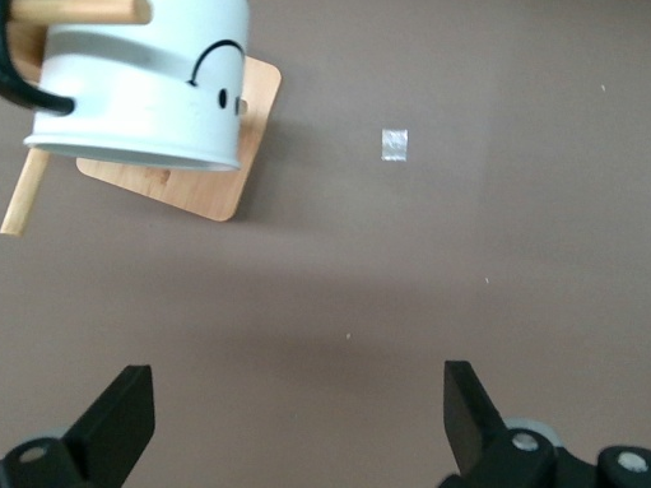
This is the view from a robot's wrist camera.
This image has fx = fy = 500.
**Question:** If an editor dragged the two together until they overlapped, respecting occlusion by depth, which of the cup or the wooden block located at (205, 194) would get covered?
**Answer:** The wooden block

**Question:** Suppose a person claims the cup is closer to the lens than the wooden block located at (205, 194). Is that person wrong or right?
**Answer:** Right

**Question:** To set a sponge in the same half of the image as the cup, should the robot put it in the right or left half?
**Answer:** Left

